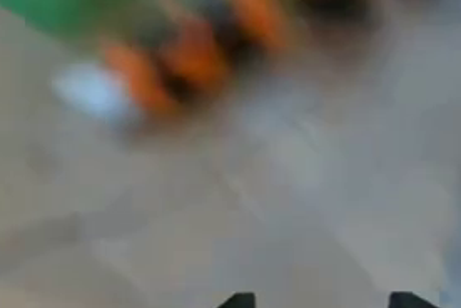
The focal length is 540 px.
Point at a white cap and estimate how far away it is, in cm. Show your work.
Pixel: (89, 86)
Endpoints: (90, 114), (111, 72)
Size in the image = √((111 - 90)² + (114 - 72)²) = 47 px
Actual size ≈ 2.2 cm
Distance = focal length · actual size / size in the image = 540 · 2.2 / 47 = 25.3 cm
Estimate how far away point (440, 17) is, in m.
0.248
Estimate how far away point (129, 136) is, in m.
0.277
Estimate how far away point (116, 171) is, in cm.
27.2
